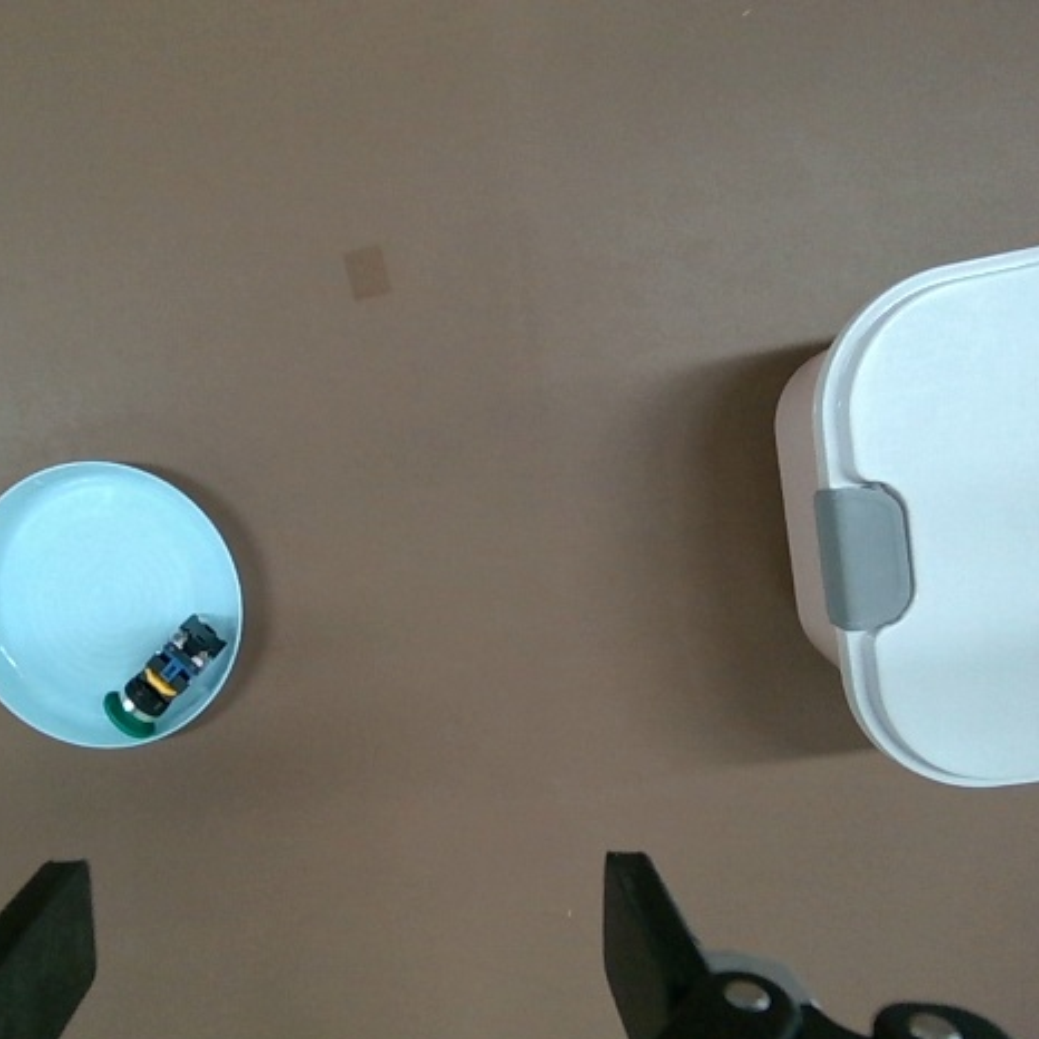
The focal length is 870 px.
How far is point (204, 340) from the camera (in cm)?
53.7
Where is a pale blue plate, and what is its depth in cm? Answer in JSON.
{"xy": [92, 558], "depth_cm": 55.7}
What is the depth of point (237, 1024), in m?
0.593
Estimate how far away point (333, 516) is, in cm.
54.6
